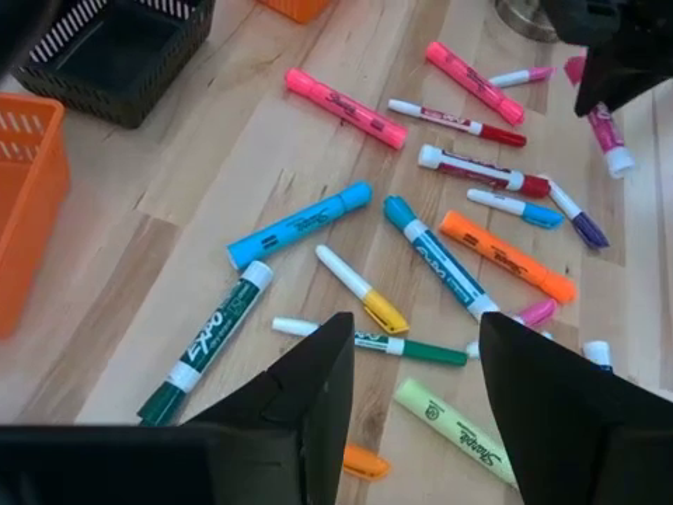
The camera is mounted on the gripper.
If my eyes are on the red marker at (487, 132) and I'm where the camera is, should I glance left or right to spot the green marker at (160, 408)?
Left.
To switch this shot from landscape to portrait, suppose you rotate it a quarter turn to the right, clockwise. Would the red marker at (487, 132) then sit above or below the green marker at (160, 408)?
Below.
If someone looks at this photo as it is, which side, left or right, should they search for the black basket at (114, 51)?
Left.
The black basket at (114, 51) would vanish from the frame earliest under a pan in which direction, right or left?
Right.
